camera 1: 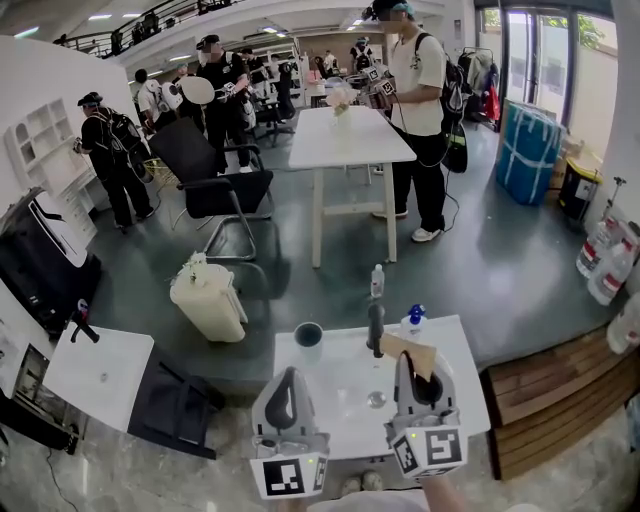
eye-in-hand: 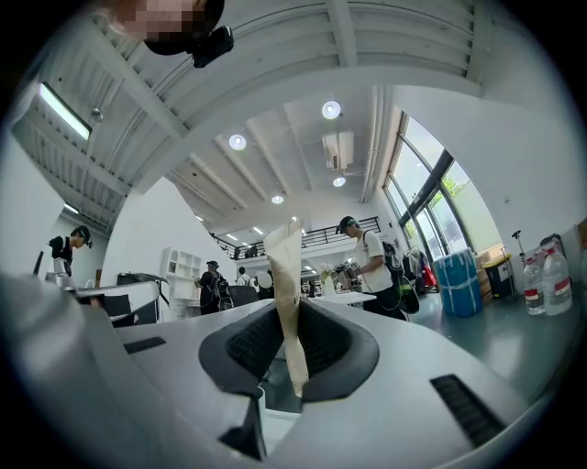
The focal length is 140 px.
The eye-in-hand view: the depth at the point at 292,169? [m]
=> 5.22 m
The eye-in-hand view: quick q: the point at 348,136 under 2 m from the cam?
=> no
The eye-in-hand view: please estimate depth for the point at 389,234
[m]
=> 4.67 m
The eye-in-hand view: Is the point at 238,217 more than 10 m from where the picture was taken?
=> no
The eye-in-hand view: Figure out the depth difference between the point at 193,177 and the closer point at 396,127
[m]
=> 2.17 m
